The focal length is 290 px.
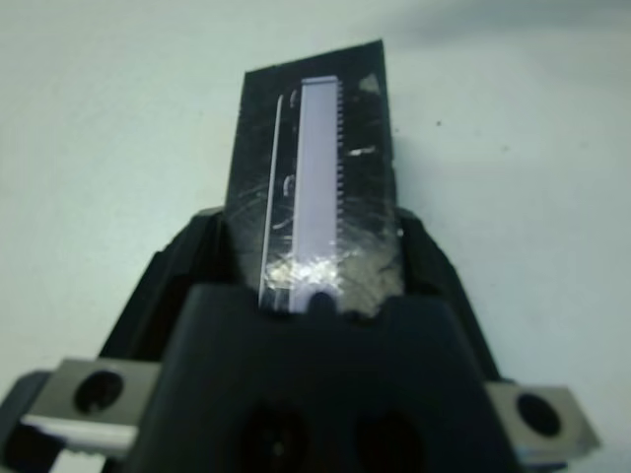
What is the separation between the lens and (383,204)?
87 mm

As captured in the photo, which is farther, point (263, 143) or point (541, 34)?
point (541, 34)

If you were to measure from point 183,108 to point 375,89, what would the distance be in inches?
3.91

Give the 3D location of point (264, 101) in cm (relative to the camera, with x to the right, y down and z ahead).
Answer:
(-1.3, -5.2, 11.1)

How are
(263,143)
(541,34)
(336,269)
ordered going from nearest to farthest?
(336,269)
(263,143)
(541,34)

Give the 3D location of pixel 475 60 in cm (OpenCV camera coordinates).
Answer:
(9.4, -9.4, 15.3)

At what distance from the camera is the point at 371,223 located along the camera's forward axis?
0.085m

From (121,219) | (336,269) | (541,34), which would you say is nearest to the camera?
(336,269)

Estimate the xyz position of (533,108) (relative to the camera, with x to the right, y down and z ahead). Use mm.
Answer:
(114, -63, 139)

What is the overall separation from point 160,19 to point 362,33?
123 millimetres

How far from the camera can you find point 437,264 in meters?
0.080

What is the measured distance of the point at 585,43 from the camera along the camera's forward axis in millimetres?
155

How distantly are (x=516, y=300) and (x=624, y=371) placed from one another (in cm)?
4.5

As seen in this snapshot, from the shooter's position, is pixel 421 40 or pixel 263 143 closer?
pixel 263 143

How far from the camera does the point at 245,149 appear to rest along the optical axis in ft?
0.348

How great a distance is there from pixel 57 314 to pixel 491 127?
0.675 feet

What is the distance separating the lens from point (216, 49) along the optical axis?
16.5 centimetres

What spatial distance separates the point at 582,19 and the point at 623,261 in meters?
0.155

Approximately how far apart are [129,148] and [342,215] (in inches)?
4.57

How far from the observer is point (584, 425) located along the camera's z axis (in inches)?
1.79

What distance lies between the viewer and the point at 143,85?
0.157 m

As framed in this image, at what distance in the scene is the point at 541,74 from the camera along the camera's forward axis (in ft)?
0.483

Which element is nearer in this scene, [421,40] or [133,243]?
[133,243]
